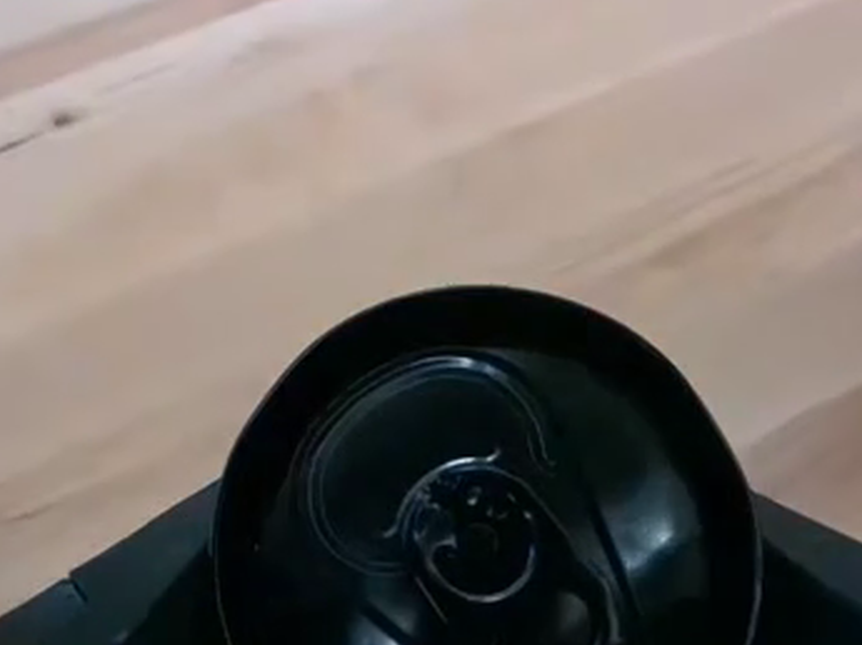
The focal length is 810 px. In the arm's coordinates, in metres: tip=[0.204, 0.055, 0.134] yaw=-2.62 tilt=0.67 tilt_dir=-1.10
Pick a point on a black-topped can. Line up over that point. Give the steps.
Black-topped can: pixel (483, 551)
Spot straight below the gripper: (467, 514)
Error right in the picture ≈ -0.002 m
Error up in the picture ≈ -0.007 m
Picture right, in the arm's axes = (cos(yaw), sin(yaw)) = (cos(-2.62), sin(-2.62)) = (-0.867, -0.498)
Picture up, in the arm's axes = (-sin(yaw), cos(yaw)) = (0.498, -0.867)
Move = error right * picture right + error up * picture up = -0.002 * (-0.867, -0.498) + (-0.007) * (0.498, -0.867) = (-0.002, 0.007) m
New position = tip + move = (0.204, 0.055) + (-0.002, 0.007) = (0.202, 0.062) m
Length of the move = sqrt((-0.002)^2 + 0.007^2) = 0.007 m
Already lined up (within 0.02 m)? 0.007 < 0.02, so yes
